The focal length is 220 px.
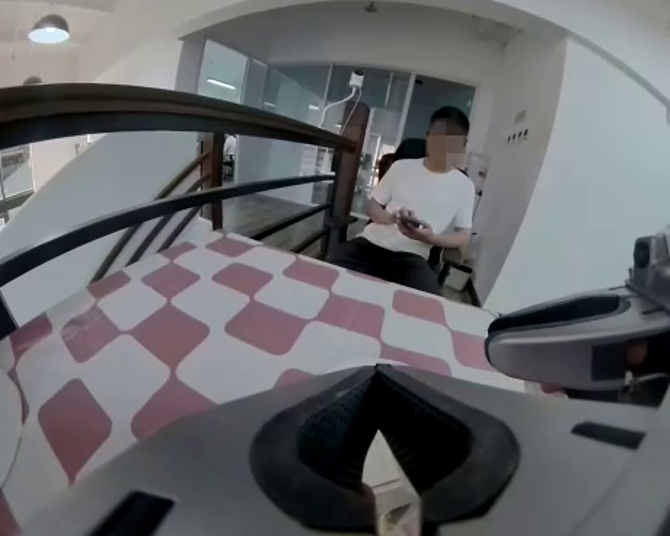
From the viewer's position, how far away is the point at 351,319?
0.924ft

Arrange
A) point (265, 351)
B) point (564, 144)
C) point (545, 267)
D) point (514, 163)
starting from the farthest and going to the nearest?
point (514, 163), point (545, 267), point (564, 144), point (265, 351)

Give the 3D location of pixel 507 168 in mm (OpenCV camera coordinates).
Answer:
(1405, -829, 1371)

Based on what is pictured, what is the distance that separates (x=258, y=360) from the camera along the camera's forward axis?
0.694ft

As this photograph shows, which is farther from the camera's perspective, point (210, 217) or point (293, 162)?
point (293, 162)

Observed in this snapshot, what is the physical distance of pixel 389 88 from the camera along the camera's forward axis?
2487mm

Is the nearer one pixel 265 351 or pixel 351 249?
pixel 265 351

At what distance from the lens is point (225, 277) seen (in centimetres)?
32.5

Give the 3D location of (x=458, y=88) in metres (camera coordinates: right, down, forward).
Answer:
(1.581, -2.453, 2.134)

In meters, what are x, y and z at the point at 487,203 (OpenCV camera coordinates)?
(1.450, -0.624, 1.749)

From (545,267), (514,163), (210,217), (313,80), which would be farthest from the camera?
(313,80)

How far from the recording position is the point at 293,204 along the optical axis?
3632 mm

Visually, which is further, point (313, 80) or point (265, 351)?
point (313, 80)

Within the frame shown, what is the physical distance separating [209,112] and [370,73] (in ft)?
10.853

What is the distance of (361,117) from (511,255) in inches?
52.79

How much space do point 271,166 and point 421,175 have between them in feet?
11.270

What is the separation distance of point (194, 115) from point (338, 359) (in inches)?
20.75

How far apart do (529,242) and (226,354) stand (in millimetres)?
1615

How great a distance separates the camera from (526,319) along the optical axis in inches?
4.26

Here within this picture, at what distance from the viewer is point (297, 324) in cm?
26.4

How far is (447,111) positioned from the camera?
0.685 meters

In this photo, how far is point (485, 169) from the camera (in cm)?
190.3

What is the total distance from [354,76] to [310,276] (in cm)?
131.0
